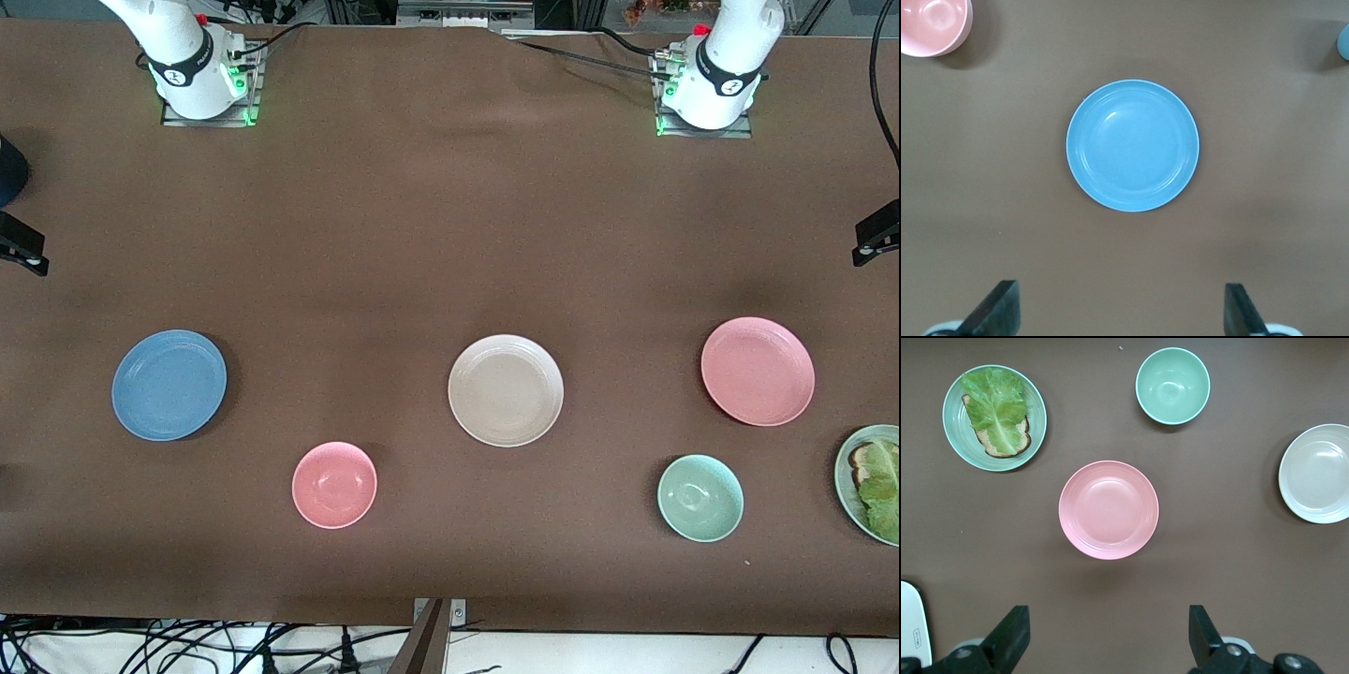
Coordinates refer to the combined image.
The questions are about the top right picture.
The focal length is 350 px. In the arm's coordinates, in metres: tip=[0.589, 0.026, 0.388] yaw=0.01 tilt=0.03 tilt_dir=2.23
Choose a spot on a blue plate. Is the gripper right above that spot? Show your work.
Blue plate: at (1133, 146)
Spot straight below the gripper: (1143, 179)
Offset right in the image ≈ -0.015 m
Offset up in the image ≈ 0.053 m
Image right, in the arm's axes = (cos(yaw), sin(yaw)) = (cos(0.01), sin(0.01)) = (1.000, 0.010)
Image up, in the arm's axes = (-sin(yaw), cos(yaw)) = (-0.010, 1.000)
Move = offset right * image right + offset up * image up = -0.015 * (1.000, 0.010) + 0.053 * (-0.010, 1.000) = (-0.016, 0.053) m
Target = tip + move = (0.589, 0.026) + (-0.016, 0.053) = (0.573, 0.079) m
Length of the move = sqrt((-0.016)^2 + 0.053^2) = 0.055 m
Lined up (within 0.02 m)? 0.055 >= 0.02, so no
